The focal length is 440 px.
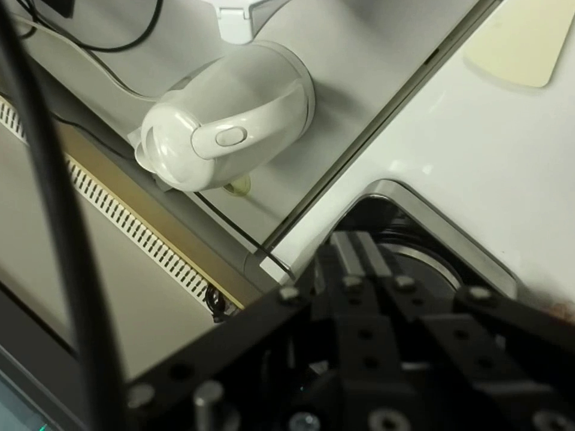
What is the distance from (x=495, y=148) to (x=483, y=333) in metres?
0.387

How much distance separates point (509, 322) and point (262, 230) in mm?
753

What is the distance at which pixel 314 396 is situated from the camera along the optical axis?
88mm

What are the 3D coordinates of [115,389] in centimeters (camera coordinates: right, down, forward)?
(-3.0, 3.0, 7.5)

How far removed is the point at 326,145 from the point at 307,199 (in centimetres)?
11.3

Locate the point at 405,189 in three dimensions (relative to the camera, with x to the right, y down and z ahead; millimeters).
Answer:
(130, -29, 491)

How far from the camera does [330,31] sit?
0.605 m

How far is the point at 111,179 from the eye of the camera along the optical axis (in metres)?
0.840

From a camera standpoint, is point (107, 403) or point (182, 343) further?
point (182, 343)

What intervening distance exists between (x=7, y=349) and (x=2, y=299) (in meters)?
0.075

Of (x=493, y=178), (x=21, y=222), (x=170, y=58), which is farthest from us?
(x=170, y=58)

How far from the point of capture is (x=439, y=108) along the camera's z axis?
449mm

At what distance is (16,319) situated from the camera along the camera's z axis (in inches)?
23.16

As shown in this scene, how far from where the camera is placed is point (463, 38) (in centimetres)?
41.5

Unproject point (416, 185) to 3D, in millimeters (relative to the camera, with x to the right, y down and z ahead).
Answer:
(145, -33, 499)

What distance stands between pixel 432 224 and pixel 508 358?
0.393 meters

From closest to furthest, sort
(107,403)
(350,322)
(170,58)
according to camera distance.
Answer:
(107,403)
(350,322)
(170,58)

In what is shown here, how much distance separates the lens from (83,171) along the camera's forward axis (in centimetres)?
82.8

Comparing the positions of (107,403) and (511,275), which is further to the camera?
(511,275)

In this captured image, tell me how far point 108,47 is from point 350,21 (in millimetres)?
543

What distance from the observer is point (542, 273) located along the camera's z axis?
0.475 m

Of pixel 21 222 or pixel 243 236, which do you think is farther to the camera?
pixel 243 236

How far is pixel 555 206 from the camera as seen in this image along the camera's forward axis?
0.440 meters
